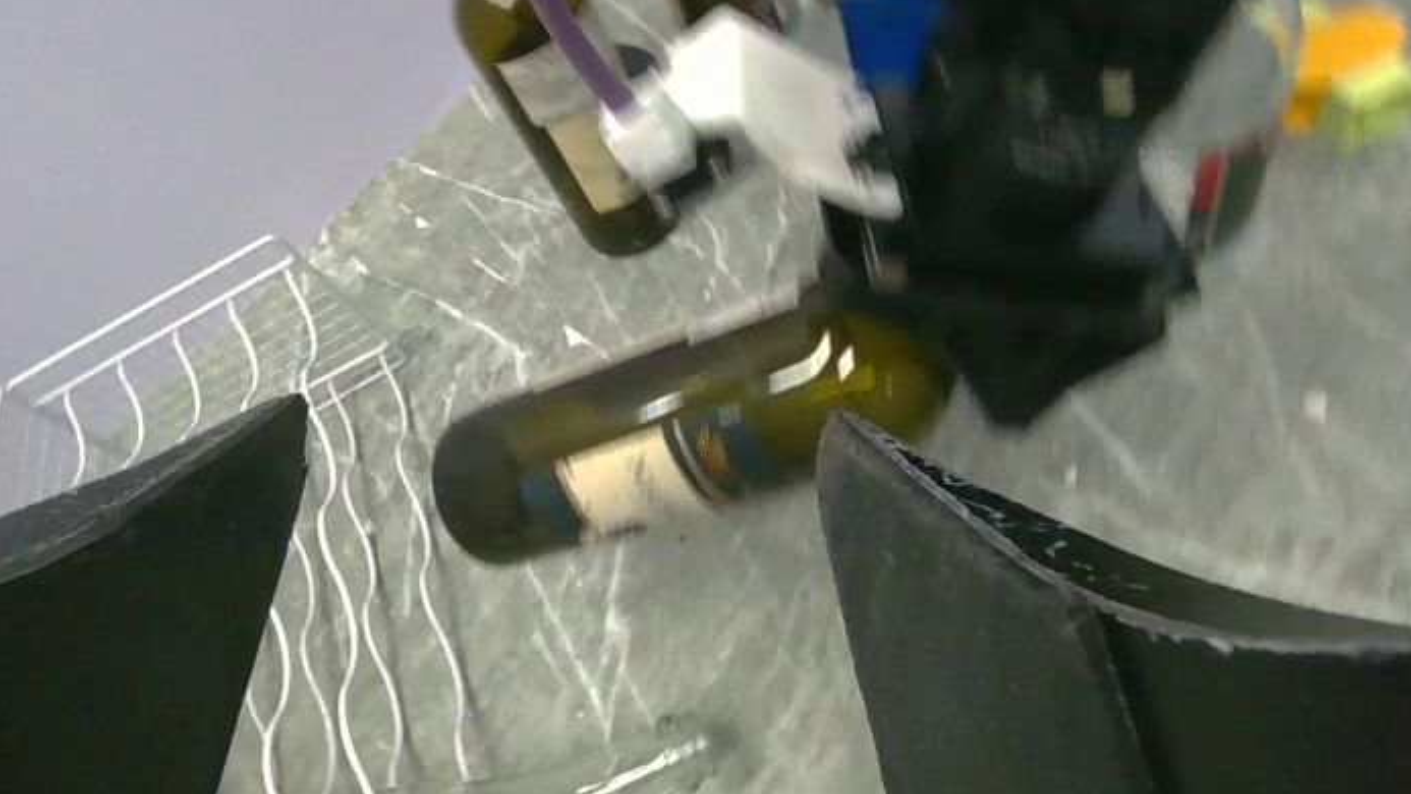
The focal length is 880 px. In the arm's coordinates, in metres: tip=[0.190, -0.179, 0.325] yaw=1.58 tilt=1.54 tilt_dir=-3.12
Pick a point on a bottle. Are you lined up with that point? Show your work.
Bottle: at (660, 436)
Where the gripper would land, going straight down: (850, 761)
Gap right in the image ≈ -0.031 m
Gap up in the image ≈ 0.085 m
Image right, in the arm's axes = (cos(yaw), sin(yaw)) = (cos(1.58), sin(1.58)) = (-0.009, 1.000)
Image up, in the arm's axes = (-sin(yaw), cos(yaw)) = (-1.000, -0.009)
Move = gap right × image right + gap up × image up = -0.031 × (-0.009, 1.000) + 0.085 × (-1.000, -0.009) = (-0.085, -0.032) m
New position = tip + move = (0.190, -0.179) + (-0.085, -0.032) = (0.105, -0.211) m
Distance to move = √((-0.085)² + (-0.032)²) = 0.091 m
Lined up (within 0.02 m)? 0.091 ≥ 0.02, so no
